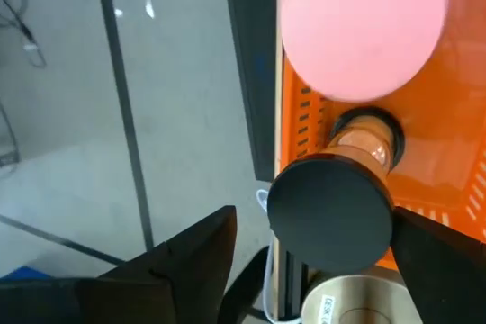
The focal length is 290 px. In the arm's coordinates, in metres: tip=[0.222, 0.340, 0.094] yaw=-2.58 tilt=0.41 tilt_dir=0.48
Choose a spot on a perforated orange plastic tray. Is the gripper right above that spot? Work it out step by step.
Perforated orange plastic tray: at (481, 109)
Spot straight below the gripper: (311, 215)
Gap right in the picture ~ 0.063 m
Gap up in the picture ~ 0.033 m
Picture right, in the arm's axes = (cos(yaw), sin(yaw)) = (cos(-2.58), sin(-2.58)) = (-0.846, -0.533)
Picture up, in the arm's axes = (-sin(yaw), cos(yaw)) = (0.533, -0.846)
Move = gap right * picture right + gap up * picture up = 0.063 * (-0.846, -0.533) + 0.033 * (0.533, -0.846) = (-0.036, -0.061) m
Target = tip + move = (0.222, 0.340) + (-0.036, -0.061) = (0.186, 0.279) m
Distance to move = sqrt((-0.036)**2 + (-0.061)**2) = 0.071 m
Lined up (within 0.02 m)? 0.071 >= 0.02, so no
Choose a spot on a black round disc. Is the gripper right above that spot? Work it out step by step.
Black round disc: at (328, 197)
Spot straight below the gripper: (311, 215)
Gap right in the picture ~ 0.010 m
Gap up in the picture ~ 0.016 m
Picture right, in the arm's axes = (cos(yaw), sin(yaw)) = (cos(-2.58), sin(-2.58)) = (-0.846, -0.533)
Picture up, in the arm's axes = (-sin(yaw), cos(yaw)) = (0.533, -0.846)
Move = gap right * picture right + gap up * picture up = 0.010 * (-0.846, -0.533) + 0.016 * (0.533, -0.846) = (0.000, -0.019) m
Target = tip + move = (0.222, 0.340) + (0.000, -0.019) = (0.222, 0.321) m
Distance to move = sqrt(0.000**2 + (-0.019)**2) = 0.019 m
Lined up (within 0.02 m)? 0.019 < 0.02, so yes
